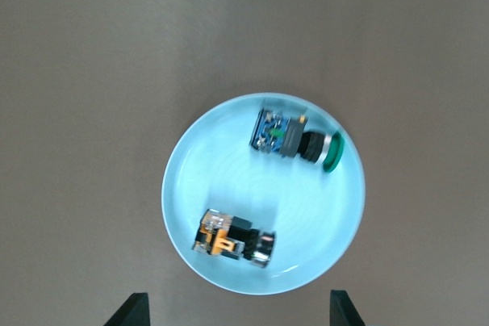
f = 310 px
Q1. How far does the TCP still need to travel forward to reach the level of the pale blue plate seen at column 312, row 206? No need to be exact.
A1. 14 centimetres

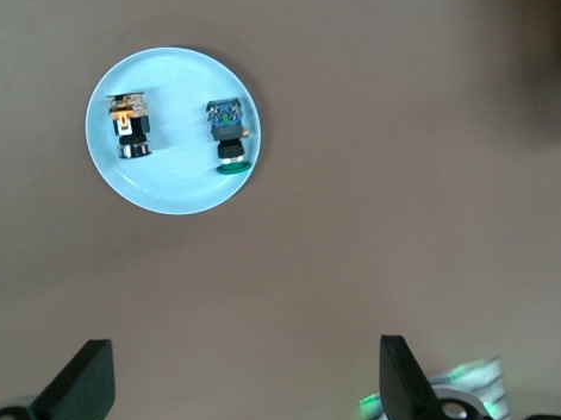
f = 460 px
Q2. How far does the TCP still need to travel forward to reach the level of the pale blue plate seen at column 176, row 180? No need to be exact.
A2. 37 centimetres

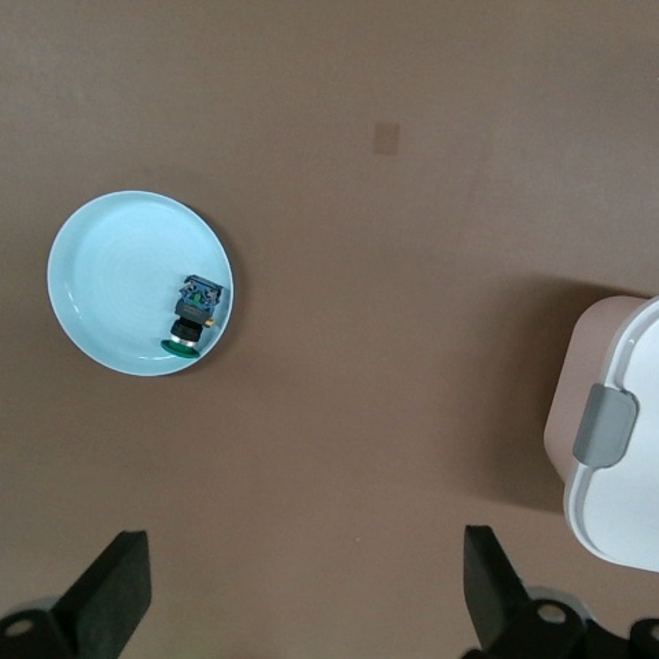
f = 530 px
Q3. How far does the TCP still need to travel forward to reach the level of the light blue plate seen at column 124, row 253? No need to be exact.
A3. 38 centimetres

